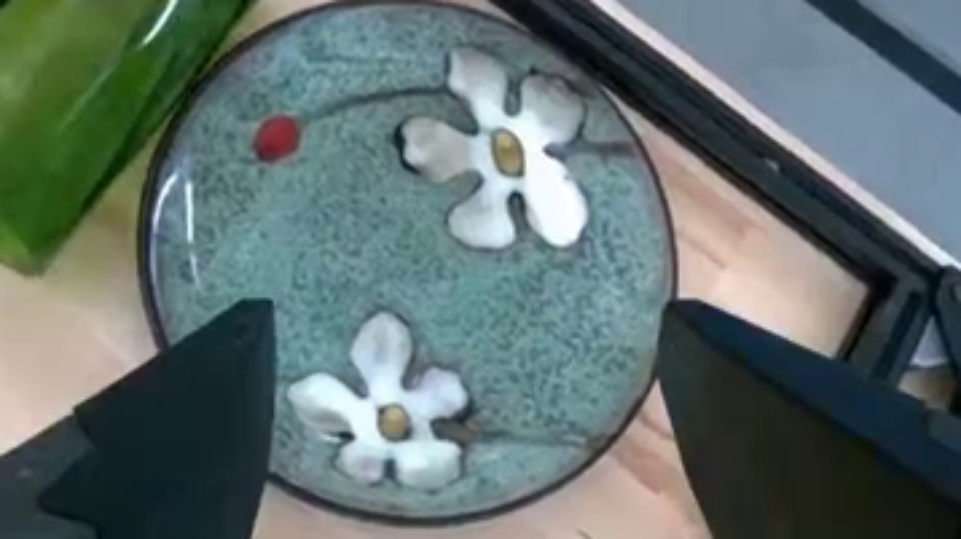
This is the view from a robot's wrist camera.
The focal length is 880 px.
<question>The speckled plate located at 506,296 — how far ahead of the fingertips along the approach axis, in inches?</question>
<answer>Still 8.8 in.</answer>
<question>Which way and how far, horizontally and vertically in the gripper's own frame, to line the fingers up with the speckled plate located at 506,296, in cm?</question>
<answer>Go 3.3 cm to the right and 10.9 cm down.</answer>
